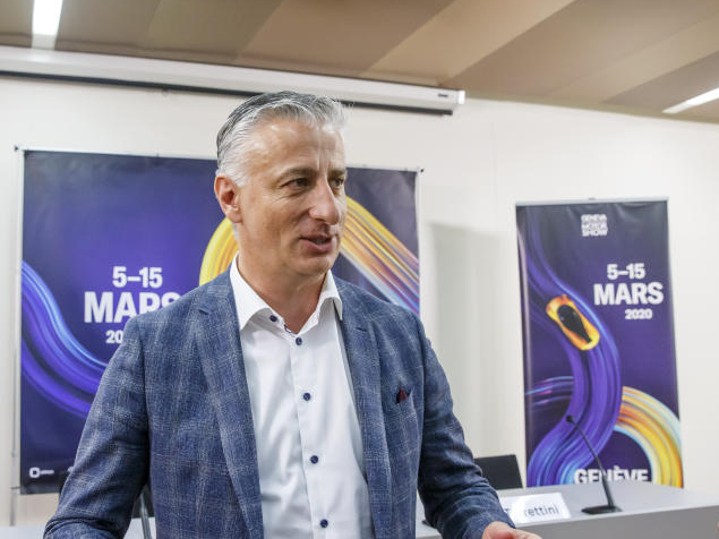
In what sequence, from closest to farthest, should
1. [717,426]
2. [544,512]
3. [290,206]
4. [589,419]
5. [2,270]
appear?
[290,206]
[544,512]
[2,270]
[589,419]
[717,426]

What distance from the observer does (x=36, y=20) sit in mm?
3438

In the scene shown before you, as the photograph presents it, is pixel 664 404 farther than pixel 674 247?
No

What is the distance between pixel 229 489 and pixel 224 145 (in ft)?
1.96

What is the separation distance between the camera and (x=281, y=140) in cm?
121

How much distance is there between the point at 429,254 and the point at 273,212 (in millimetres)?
3660

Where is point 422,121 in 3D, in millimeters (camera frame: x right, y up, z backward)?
(411, 978, -4856)

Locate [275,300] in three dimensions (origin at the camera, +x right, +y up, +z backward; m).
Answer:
(-0.15, -0.06, -1.26)

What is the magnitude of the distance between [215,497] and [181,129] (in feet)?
11.2

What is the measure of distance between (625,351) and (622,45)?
1759 millimetres

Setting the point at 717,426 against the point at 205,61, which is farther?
the point at 717,426

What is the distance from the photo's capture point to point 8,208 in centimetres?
367

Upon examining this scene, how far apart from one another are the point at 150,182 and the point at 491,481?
7.22 feet

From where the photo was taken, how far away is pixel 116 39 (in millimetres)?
3692

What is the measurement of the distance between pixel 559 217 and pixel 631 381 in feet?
3.43

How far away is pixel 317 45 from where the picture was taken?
156 inches

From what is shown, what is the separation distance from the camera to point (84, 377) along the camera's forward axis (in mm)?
3411

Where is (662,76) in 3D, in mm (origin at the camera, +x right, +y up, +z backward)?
(1918, 1228, -4825)

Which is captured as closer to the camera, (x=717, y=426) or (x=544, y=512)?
(x=544, y=512)

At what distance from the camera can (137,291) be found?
11.7 ft

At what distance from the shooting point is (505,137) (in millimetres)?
5104

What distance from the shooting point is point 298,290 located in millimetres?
1263

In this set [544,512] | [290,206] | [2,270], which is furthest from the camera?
[2,270]
